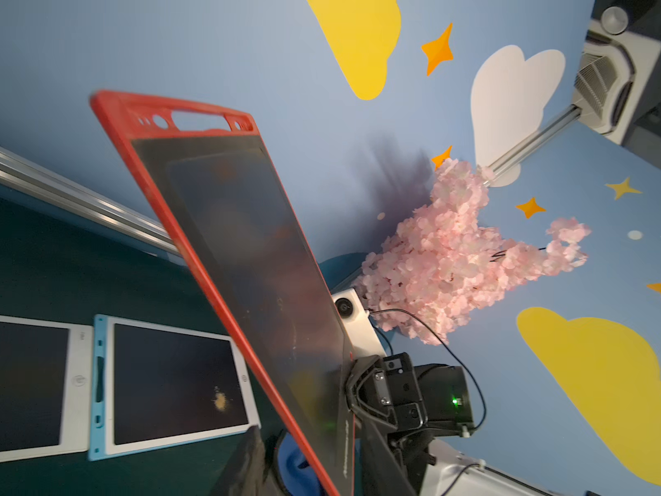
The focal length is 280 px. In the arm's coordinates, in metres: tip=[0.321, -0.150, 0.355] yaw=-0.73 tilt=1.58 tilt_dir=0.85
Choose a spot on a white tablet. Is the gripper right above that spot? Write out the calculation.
White tablet: at (3, 369)
Going straight down, the gripper lands: below the image
Offset right in the image ≈ -0.114 m
Offset up in the image ≈ 0.152 m
Image right, in the arm's axes = (cos(yaw), sin(yaw)) = (cos(-0.73), sin(-0.73)) = (0.745, -0.667)
Image up, in the arm's axes = (-sin(yaw), cos(yaw)) = (0.667, 0.745)
Move = offset right · image right + offset up · image up = -0.114 · (0.745, -0.667) + 0.152 · (0.667, 0.745) = (0.016, 0.189) m
Target = tip + move = (0.321, -0.150) + (0.016, 0.189) = (0.337, 0.039) m
Length of the move = √(0.016² + 0.189²) = 0.190 m
Lined up (within 0.02 m)? 0.190 ≥ 0.02, so no
